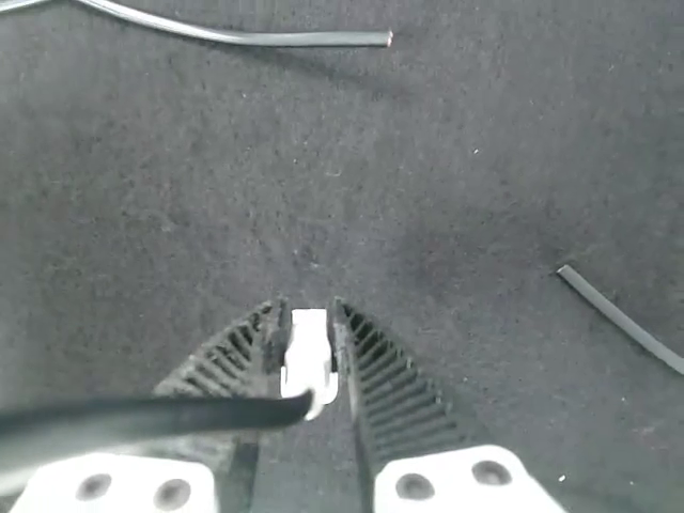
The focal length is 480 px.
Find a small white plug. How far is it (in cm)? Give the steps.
Position in the image: (307, 358)
Edge pixels: (283, 364), (333, 364)
Apparent span = 333 - 283 = 50 px
Real span ≈ 1.2 cm
Depth = focal length × real span / apparent span = 480 × 1.2 / 50 = 11.5 cm
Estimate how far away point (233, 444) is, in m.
0.08
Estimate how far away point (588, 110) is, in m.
0.17
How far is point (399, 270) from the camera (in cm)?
18.1
